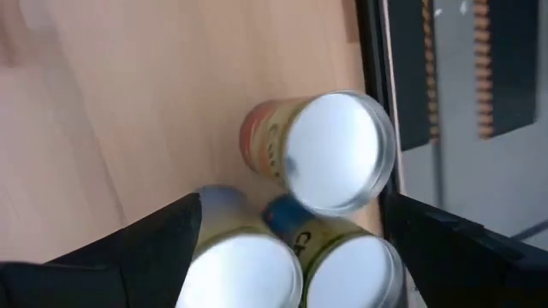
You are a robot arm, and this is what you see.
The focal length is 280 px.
how far r the fingers from the white-topped orange can near (338,154)
(Unit: inches) A rough figure will do.
2 inches

